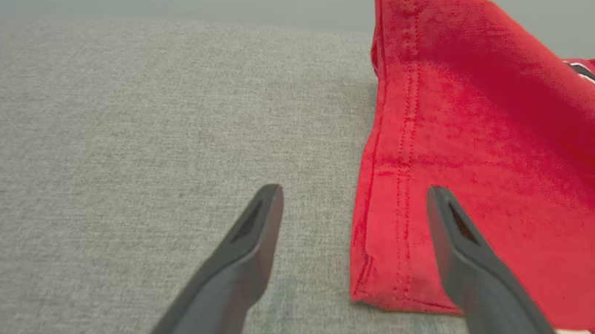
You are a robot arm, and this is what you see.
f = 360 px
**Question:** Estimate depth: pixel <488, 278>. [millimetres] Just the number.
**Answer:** 68

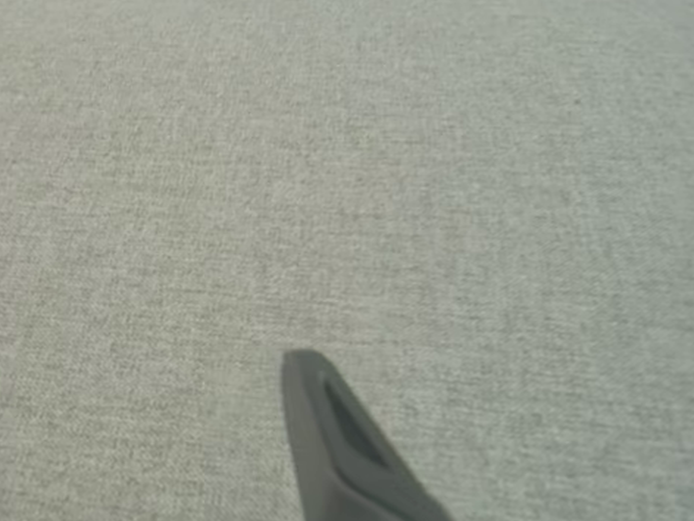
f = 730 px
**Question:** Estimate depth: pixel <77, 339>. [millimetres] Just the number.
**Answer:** 155

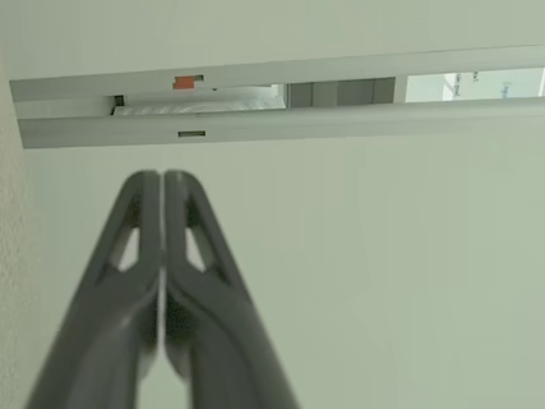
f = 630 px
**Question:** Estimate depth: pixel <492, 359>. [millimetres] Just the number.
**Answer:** 1110

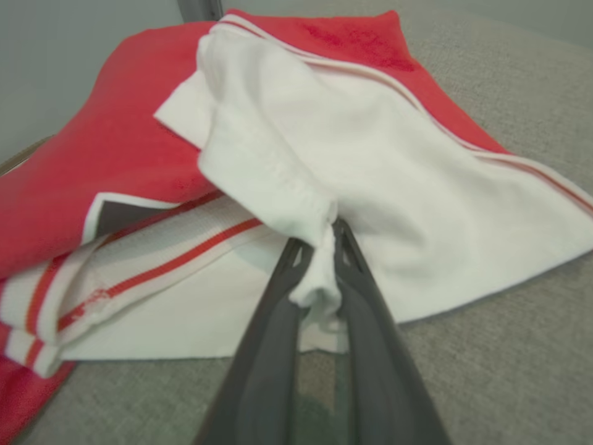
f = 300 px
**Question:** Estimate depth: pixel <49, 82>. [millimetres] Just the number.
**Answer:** 440

